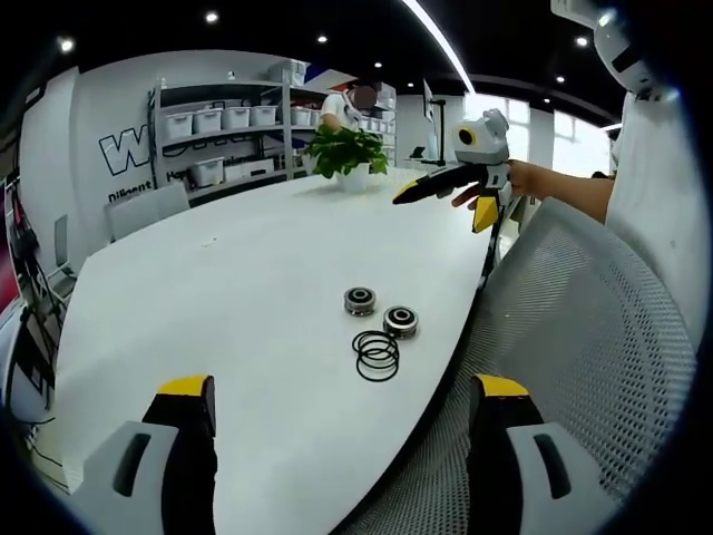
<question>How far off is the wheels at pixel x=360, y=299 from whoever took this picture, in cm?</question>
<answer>Approximately 30 centimeters</answer>
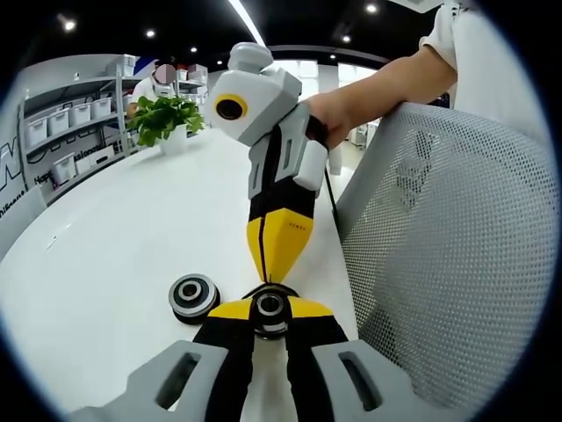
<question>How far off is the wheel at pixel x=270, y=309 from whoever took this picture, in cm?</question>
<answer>Approximately 13 centimeters</answer>
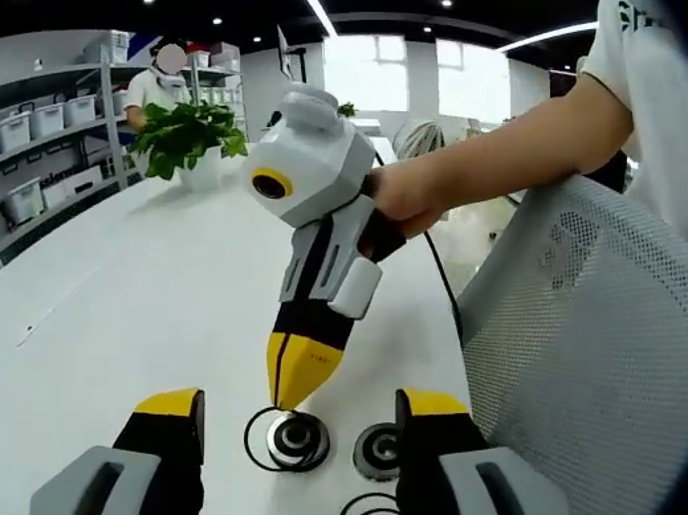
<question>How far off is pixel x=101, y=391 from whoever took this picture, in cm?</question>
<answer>Approximately 17 centimeters</answer>
